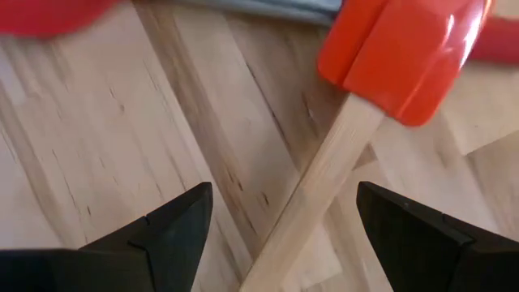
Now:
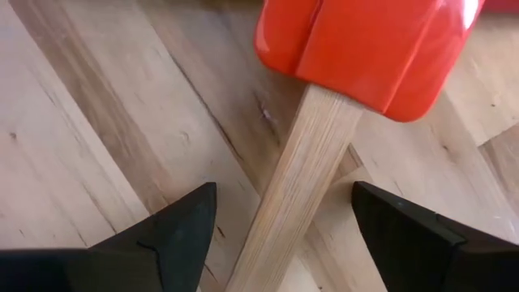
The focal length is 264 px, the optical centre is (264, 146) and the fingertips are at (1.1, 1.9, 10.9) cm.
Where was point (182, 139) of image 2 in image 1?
[246, 125]
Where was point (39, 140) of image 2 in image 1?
[142, 114]
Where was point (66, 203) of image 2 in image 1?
[153, 163]
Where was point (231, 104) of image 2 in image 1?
[286, 103]
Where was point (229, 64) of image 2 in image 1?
[287, 77]
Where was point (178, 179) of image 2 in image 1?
[239, 154]
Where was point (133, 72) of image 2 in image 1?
[218, 73]
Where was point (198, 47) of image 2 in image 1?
[267, 62]
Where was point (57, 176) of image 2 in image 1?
[151, 142]
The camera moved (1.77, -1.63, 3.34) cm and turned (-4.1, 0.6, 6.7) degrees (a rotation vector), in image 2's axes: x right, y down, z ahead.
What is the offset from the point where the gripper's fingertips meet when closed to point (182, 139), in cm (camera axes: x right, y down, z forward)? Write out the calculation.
Match in image 1: (246, 125)
Lens distortion: small
Corrected for the turn = (246, 125) rotated by (4.1, -0.6, -6.7) degrees = (240, 108)
Shift in x = 240 - 182 = 58 px
Pixels from centre = 240 - 264 = -24 px
Depth = (focal length · move right - pixels from centre · move ahead) / shift = (264 · 1.77 - (-24) · 3.34) / 58 = (467.28 - (-80.16)) / 58 = 547.44 / 58 = 9.4 cm
Right of the camera = (x - centre x) · depth / focal length = (182 - 264) · 9.4 / 264 = -2.9 cm
Down from the camera = (y - centre y) · depth / focal length = (139 - 146) · 9.4 / 264 = -0.2 cm
From the fingertips = (right, down, depth) - fingertips = (-2.9, -0.2, 9.4) - (1.1, 1.9, 10.9) = (-4.0, -2.1, -1.5) cm
Would the fingertips close on that exact spot? no
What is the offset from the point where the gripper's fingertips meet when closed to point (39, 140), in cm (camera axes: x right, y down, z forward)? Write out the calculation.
Match in image 1: (142, 114)
Lens distortion: small
Corrected for the turn = (142, 114) rotated by (4.1, -0.6, -6.7) degrees = (133, 109)
Shift in x = 133 - 39 = 94 px
Pixels from centre = 133 - 264 = -131 px
Depth = (focal length · move right - pixels from centre · move ahead) / shift = (264 · 1.77 - (-131) · 3.34) / 94 = (467.28 - (-437.54)) / 94 = 904.82 / 94 = 9.6 cm
Right of the camera = (x - centre x) · depth / focal length = (39 - 264) · 9.6 / 264 = -8.2 cm
Down from the camera = (y - centre y) · depth / focal length = (140 - 146) · 9.6 / 264 = -0.2 cm
From the fingertips = (right, down, depth) - fingertips = (-8.2, -0.2, 9.6) - (1.1, 1.9, 10.9) = (-9.3, -2.1, -1.3) cm
Would the fingertips close on that exact spot? no
